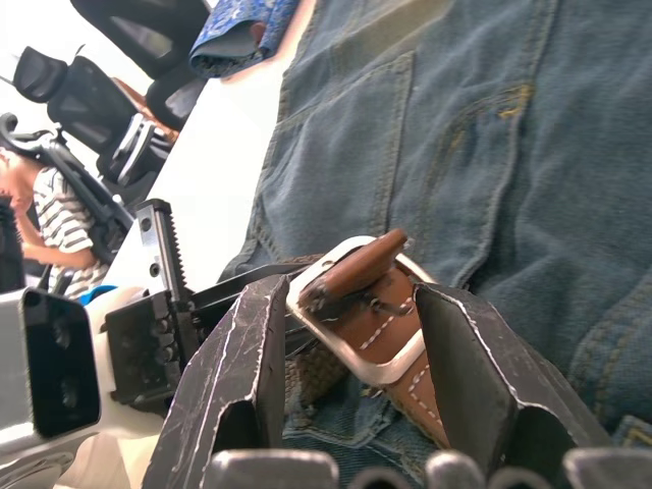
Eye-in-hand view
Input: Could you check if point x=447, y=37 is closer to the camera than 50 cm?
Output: Yes.
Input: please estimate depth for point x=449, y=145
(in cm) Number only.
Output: 20.7
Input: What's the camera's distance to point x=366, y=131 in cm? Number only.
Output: 26.8
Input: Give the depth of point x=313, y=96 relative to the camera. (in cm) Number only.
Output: 34.9
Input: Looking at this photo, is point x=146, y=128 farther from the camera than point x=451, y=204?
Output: Yes.
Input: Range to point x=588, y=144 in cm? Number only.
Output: 15.5
